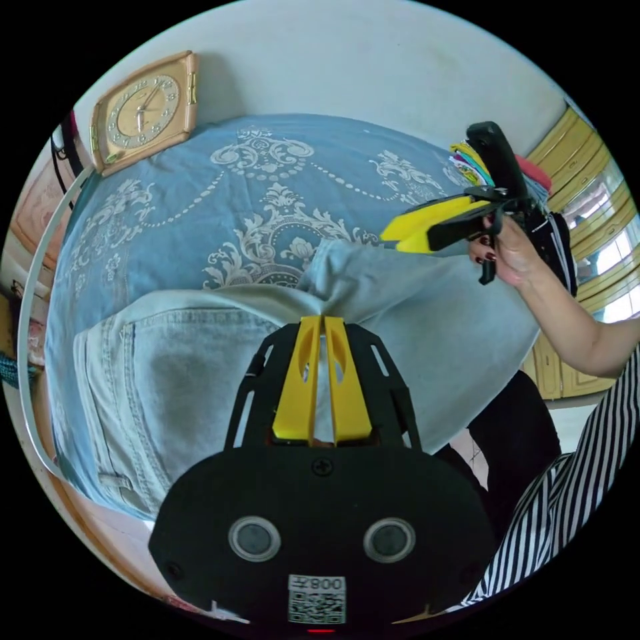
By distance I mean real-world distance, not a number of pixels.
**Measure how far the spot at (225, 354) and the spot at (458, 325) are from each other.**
15.0 in

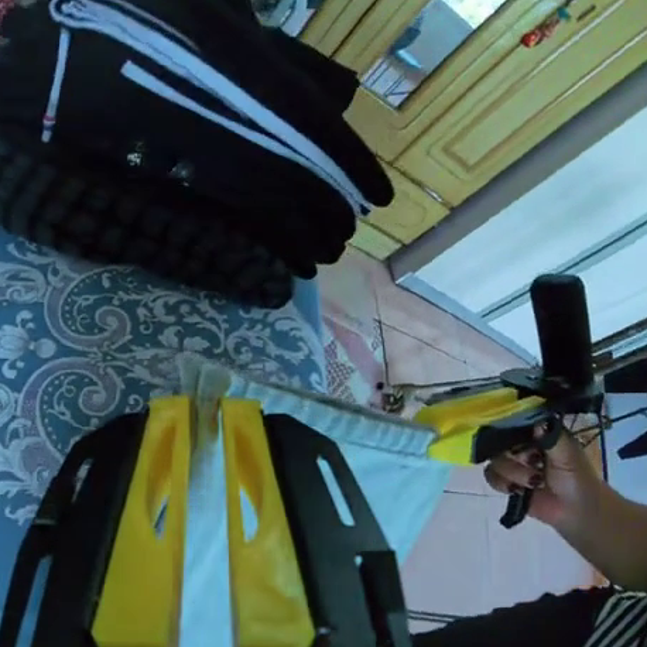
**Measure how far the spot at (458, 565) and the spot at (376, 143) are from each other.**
68.3 in

